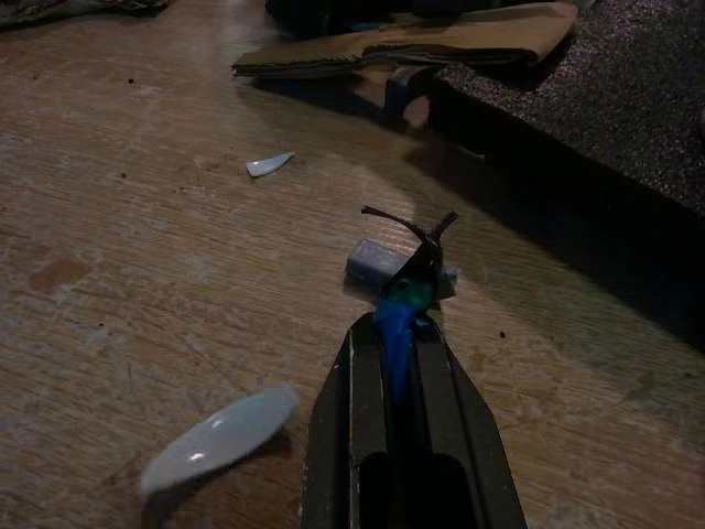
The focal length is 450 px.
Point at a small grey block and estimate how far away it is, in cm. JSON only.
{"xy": [378, 261], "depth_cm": 12.8}
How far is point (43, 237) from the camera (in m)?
0.15
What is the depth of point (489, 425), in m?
0.07
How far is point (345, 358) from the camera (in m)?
0.09
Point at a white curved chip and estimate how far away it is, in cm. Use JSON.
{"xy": [219, 438], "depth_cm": 9.7}
